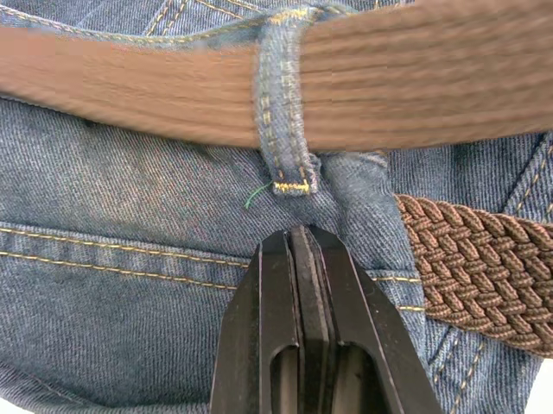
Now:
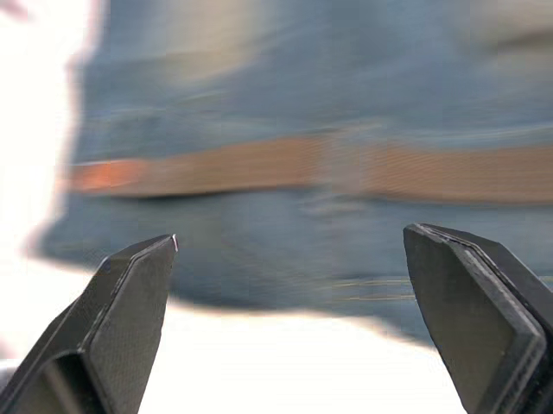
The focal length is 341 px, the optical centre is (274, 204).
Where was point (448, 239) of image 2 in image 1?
on the gripper
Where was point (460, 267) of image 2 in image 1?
on the gripper
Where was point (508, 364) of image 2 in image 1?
on the gripper
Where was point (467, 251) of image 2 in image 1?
on the gripper
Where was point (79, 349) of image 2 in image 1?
on the gripper
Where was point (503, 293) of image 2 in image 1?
on the gripper
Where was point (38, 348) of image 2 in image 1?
on the gripper
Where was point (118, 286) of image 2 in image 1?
on the gripper
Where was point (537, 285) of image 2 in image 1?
on the gripper
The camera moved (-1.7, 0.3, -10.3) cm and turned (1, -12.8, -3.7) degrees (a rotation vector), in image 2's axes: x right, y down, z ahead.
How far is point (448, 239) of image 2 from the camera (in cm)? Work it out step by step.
Same point in image 1: it moves with the camera, so can't triangulate
Depth ≈ 7.9 cm
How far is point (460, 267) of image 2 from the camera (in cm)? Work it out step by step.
Same point in image 1: it moves with the camera, so can't triangulate
Depth ≈ 7.0 cm
